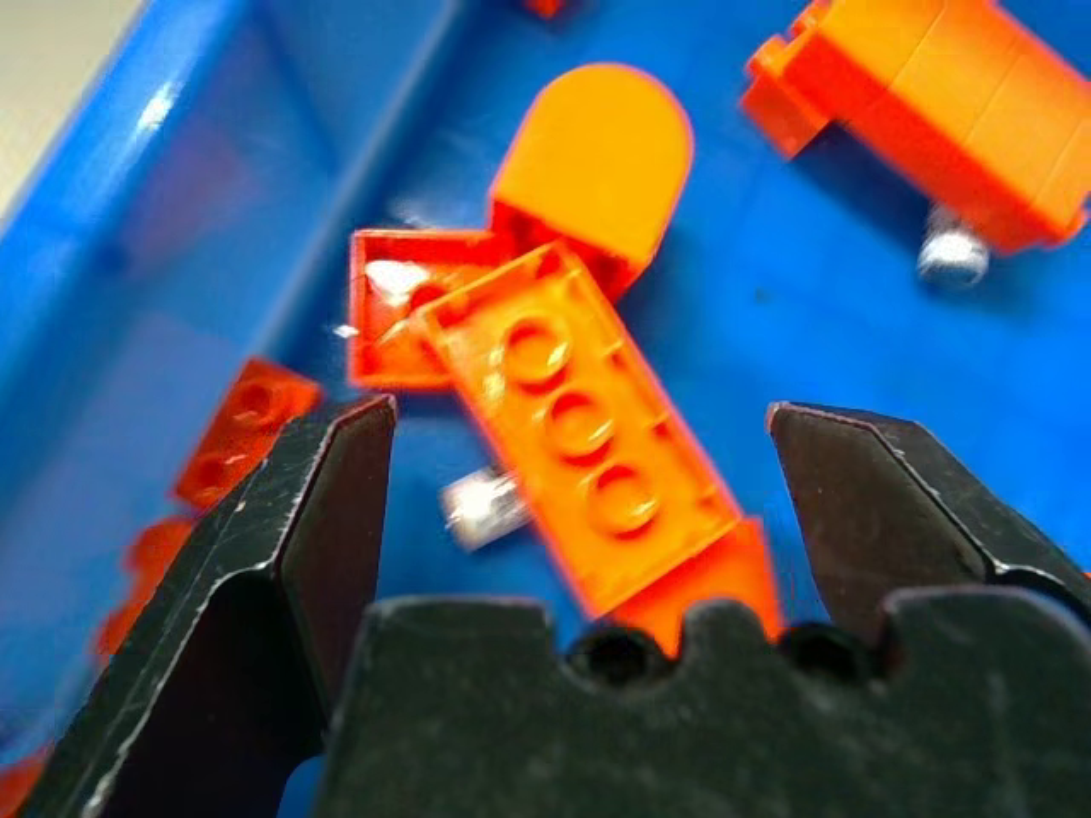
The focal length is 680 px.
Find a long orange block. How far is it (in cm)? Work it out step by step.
Location: (626, 498)
Endpoints: (496, 273), (668, 571)
Size in pixels = sqrt((668 - 496)^2 + (571 - 273)^2) = 344 px
Real size ≈ 5.6 cm
Distance from the camera = focal length * real size / size in pixels = 680 * 5.6 / 344 = 11.1 cm
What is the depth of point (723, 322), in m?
0.141
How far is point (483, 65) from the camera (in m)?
0.143
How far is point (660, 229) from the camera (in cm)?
11.3
